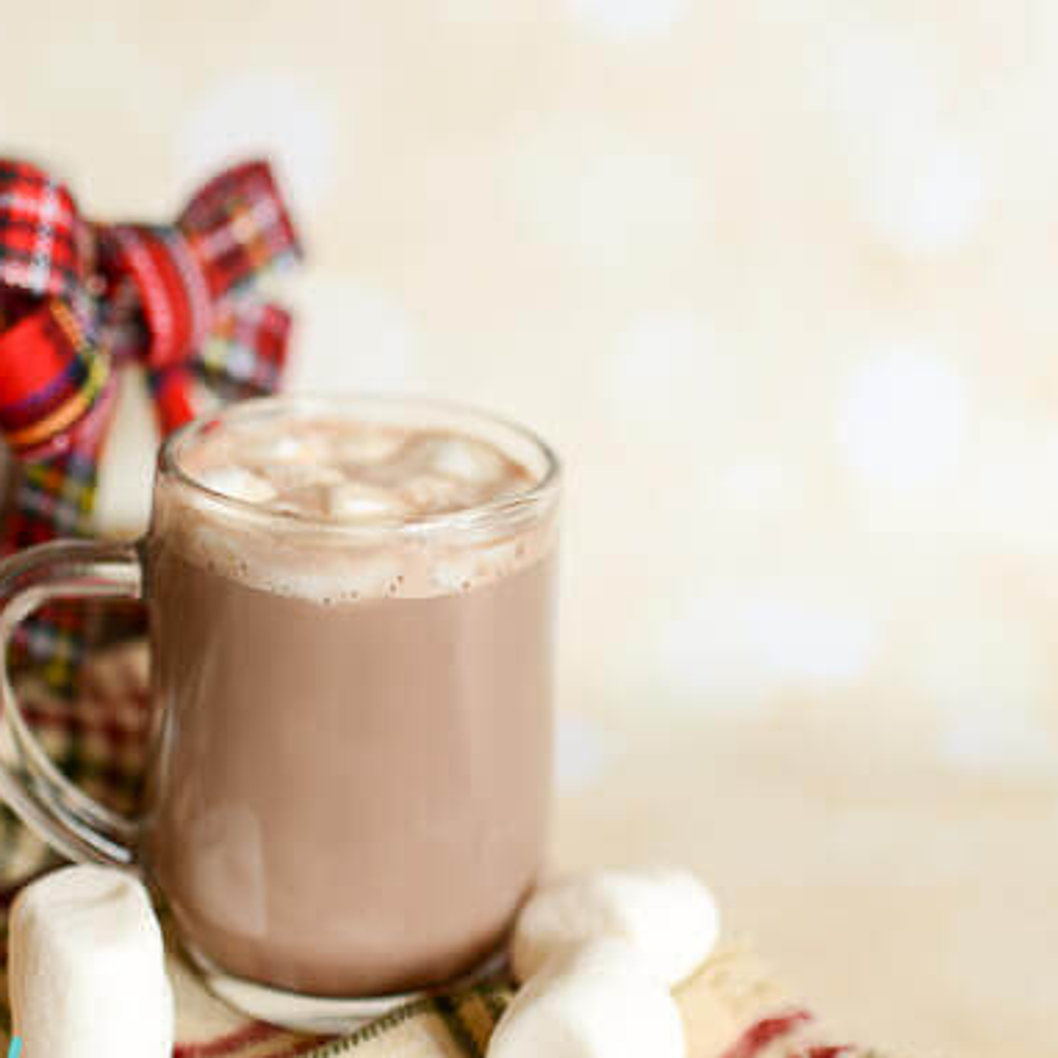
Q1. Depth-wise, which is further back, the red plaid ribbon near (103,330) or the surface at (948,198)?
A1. surface at (948,198)

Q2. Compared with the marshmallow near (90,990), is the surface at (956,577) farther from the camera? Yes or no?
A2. Yes.

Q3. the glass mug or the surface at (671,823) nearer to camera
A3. glass mug

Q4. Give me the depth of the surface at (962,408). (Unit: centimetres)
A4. 68

